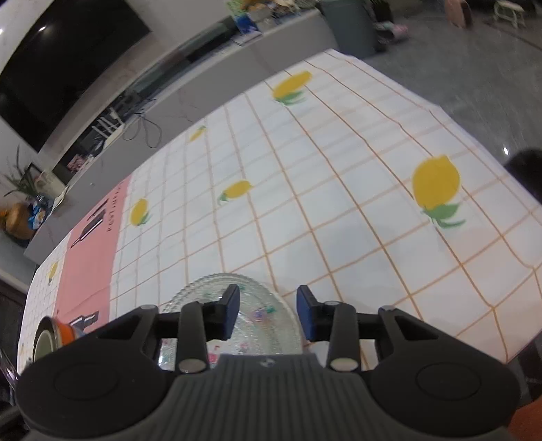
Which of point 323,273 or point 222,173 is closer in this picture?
point 323,273

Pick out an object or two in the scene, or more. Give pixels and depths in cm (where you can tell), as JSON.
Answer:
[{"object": "plate", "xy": [259, 308], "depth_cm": 18.8}, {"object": "dark bowl", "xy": [48, 337]}]

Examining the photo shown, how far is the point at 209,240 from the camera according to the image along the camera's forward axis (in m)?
0.291

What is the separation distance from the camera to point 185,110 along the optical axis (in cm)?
134.5

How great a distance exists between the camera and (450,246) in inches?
6.56

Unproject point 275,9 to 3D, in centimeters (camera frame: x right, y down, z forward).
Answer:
(3.1, -121.5, 113.2)

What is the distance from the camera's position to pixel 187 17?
3.710ft

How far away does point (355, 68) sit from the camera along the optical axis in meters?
0.367

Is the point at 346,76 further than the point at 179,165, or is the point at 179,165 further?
the point at 179,165

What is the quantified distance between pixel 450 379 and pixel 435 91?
111.3cm

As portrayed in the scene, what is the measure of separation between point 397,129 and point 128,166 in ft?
5.308

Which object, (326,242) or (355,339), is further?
(326,242)

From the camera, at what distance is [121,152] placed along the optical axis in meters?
1.379

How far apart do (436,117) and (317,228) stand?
19.7 cm

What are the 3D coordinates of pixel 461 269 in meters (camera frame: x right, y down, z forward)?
(0.142, 0.035, 0.153)

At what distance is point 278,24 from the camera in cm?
117.3

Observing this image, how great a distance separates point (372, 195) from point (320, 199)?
51mm

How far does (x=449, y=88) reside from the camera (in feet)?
2.520
